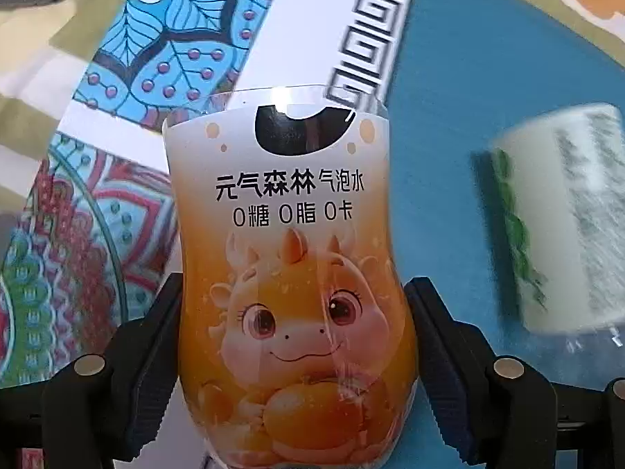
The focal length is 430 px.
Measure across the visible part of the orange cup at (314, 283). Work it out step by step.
Actual size ≈ 4.6 cm
Edge pixels: (183, 292), (398, 278)
Size in pixels = √((398 - 183)² + (292 - 278)²) = 215 px
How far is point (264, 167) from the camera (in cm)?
8.3
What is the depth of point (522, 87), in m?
0.20
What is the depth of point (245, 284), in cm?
8.1
